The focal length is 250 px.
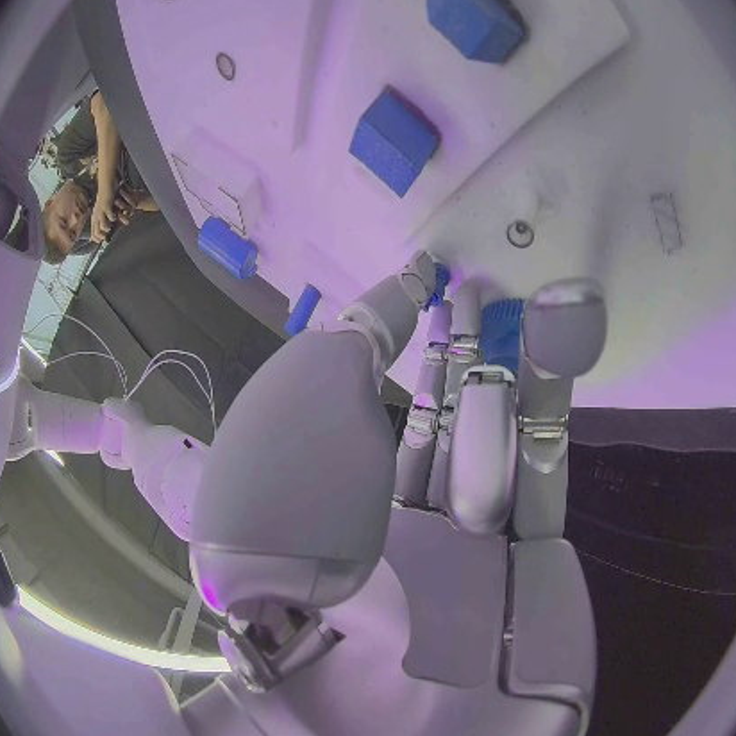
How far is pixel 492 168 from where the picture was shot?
0.065m

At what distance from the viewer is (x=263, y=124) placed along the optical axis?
0.087 meters

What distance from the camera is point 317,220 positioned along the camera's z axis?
140 mm

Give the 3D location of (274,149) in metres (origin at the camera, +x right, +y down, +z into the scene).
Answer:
(-0.051, -0.092, 0.102)

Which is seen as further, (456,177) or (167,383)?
(167,383)

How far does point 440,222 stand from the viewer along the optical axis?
3.83 inches

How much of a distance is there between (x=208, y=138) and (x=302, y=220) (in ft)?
0.275

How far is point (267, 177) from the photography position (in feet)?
0.417

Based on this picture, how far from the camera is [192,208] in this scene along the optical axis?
23.2cm

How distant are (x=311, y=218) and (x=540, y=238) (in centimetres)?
12.9

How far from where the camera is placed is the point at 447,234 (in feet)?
0.331

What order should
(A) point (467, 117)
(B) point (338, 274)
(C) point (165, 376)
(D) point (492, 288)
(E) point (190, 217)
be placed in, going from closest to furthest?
1. (A) point (467, 117)
2. (D) point (492, 288)
3. (B) point (338, 274)
4. (E) point (190, 217)
5. (C) point (165, 376)

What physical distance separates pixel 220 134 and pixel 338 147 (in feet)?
0.303

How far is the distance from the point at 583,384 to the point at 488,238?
0.346 feet

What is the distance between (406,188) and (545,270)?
6.8 centimetres

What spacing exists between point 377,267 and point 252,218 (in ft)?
0.344

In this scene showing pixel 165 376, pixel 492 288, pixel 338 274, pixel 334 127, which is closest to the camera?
pixel 334 127

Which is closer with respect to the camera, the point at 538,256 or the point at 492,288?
the point at 538,256

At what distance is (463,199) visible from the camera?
0.268ft

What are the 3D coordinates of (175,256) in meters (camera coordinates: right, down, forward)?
(-1.014, -0.465, 0.987)

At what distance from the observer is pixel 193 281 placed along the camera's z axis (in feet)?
3.469

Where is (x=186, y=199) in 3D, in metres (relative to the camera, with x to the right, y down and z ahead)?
(-0.219, -0.160, 0.215)

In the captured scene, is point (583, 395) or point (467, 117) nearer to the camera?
point (467, 117)
